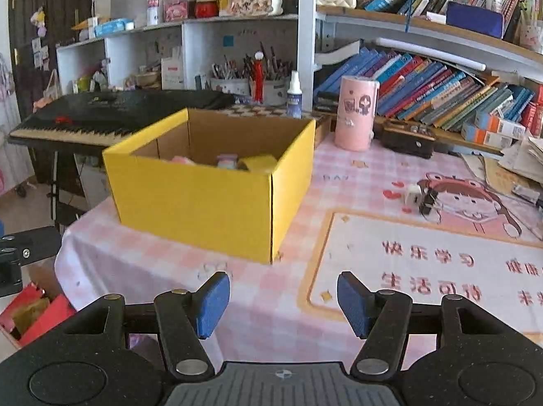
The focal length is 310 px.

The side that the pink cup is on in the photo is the right.
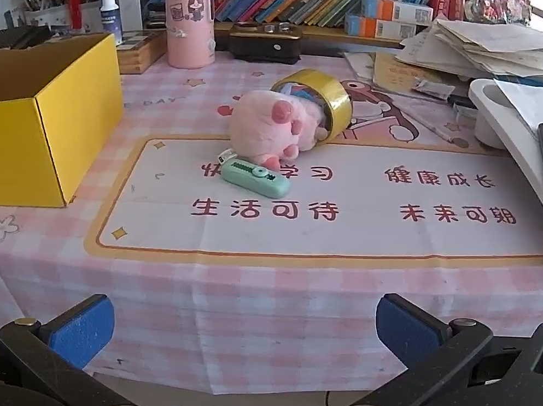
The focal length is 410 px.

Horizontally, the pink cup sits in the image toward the left.
